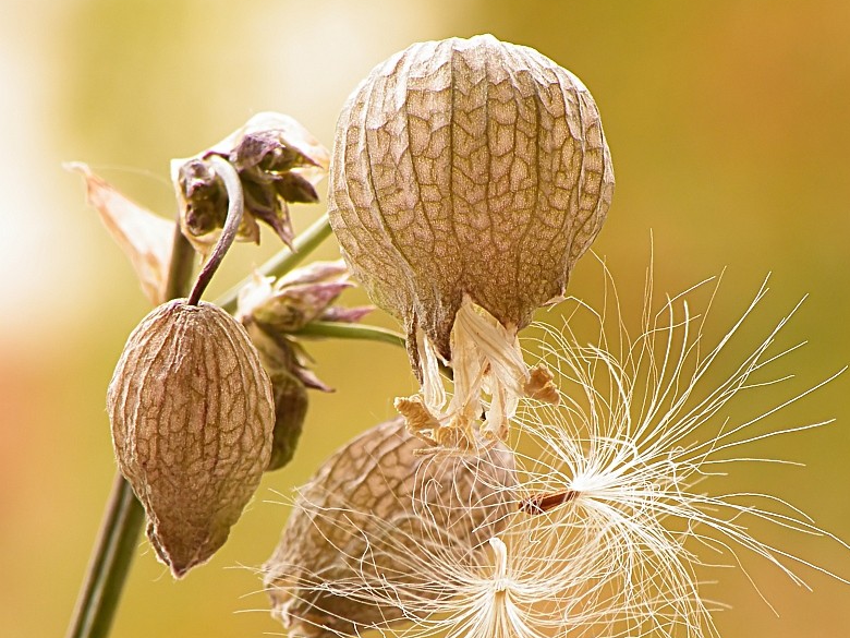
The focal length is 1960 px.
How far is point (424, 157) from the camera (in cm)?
9.5
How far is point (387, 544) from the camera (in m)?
0.113
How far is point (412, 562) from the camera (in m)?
0.112
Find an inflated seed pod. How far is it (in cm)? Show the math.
Pixel: (466, 199)
Edge pixels: (457, 414), (473, 38)
Size in pixels = √((473 - 457)² + (414 - 38)²) = 376 px
Actual size ≈ 1.9 cm
Depth = focal length · actual size / size in pixels = 1960 · 1.9 / 376 = 9.9 cm
